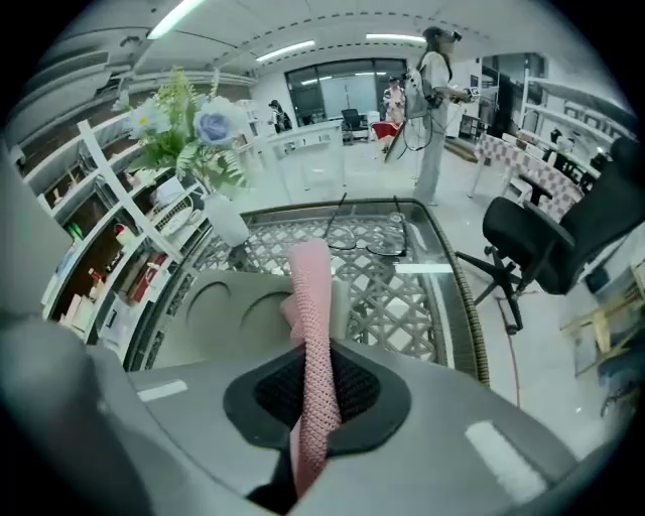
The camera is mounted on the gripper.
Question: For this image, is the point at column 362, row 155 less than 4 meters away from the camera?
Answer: yes

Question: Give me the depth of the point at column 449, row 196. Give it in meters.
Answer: 1.37

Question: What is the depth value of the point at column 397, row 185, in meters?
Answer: 1.69

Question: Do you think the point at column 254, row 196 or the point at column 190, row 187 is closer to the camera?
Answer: point at column 190, row 187

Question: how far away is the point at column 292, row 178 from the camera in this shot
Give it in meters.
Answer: 2.40

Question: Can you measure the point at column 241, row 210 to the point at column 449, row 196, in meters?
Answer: 2.75

